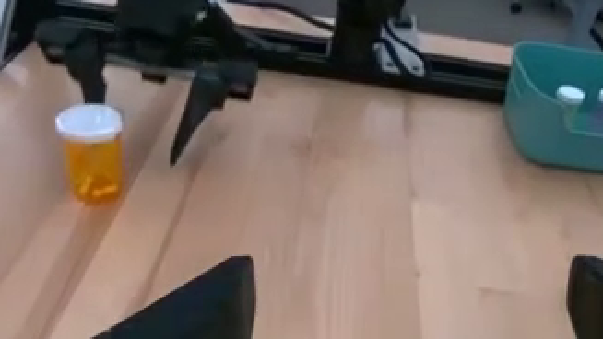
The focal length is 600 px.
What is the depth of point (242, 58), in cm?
68.2
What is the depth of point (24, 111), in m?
0.552
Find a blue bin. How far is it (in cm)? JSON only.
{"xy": [557, 137], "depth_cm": 58.1}
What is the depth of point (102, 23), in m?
0.696
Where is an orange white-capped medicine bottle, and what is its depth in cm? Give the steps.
Position in the image: (89, 124)
Opposite edges: (84, 105), (108, 200)
Size in the image = sqrt((108 - 84)^2 + (200 - 105)^2) = 98 px
True size ≈ 7.5 cm
Depth = focal length * true size / size in the image = 600 * 7.5 / 98 = 45.9 cm
